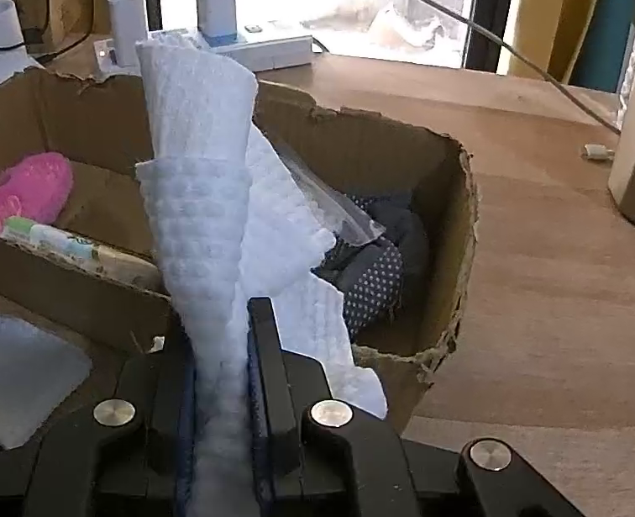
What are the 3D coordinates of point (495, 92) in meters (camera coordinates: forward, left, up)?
(0.422, -0.162, 0.138)

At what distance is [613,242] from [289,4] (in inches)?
76.73

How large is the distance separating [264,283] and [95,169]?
0.23 m

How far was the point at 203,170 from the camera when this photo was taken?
10.0 cm

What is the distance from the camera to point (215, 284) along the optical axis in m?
0.10

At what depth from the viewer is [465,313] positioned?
0.823 ft

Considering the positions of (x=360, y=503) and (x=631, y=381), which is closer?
(x=360, y=503)

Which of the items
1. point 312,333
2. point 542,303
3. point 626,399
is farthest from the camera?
point 542,303

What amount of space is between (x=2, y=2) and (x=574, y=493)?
53.5cm

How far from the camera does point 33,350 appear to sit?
0.668 ft

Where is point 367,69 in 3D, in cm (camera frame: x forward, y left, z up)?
(44.0, -4.8, 16.6)

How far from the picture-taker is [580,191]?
0.33m

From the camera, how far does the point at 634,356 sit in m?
0.23

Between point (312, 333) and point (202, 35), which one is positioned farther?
point (202, 35)

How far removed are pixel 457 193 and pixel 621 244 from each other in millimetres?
150

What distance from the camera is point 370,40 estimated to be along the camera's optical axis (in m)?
2.00

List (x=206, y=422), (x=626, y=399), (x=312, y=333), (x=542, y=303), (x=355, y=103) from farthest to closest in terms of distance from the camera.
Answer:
1. (x=355, y=103)
2. (x=542, y=303)
3. (x=626, y=399)
4. (x=312, y=333)
5. (x=206, y=422)

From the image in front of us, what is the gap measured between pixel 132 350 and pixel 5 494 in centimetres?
15.5

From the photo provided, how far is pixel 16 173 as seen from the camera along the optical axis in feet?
0.79

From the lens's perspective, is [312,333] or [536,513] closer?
[536,513]

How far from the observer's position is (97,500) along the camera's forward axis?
65 millimetres

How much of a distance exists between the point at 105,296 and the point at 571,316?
22.4 centimetres

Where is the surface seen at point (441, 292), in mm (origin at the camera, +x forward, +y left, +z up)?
(201, -49, -14)
